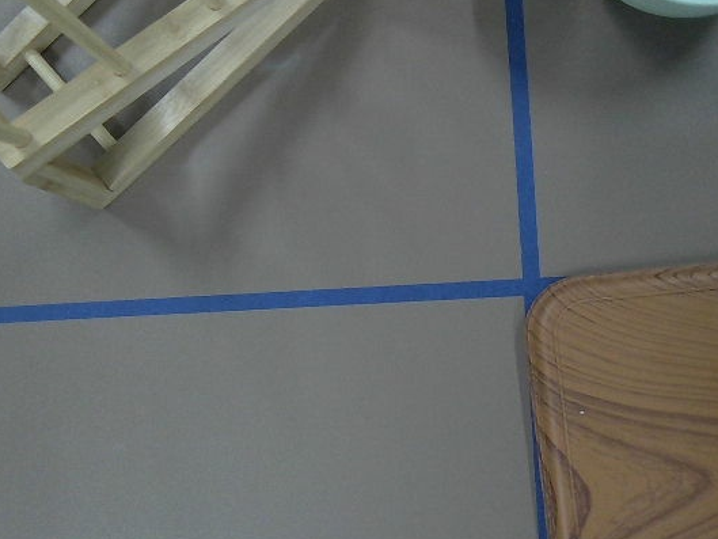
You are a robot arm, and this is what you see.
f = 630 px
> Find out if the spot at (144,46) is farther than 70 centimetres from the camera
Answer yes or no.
No.
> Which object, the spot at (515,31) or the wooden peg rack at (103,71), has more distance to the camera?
The spot at (515,31).
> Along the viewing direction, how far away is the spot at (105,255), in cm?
38.8 centimetres.
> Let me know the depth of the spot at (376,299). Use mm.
371 millimetres.
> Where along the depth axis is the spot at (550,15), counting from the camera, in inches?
14.6 inches.
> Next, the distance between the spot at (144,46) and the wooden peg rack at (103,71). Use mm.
23 millimetres.
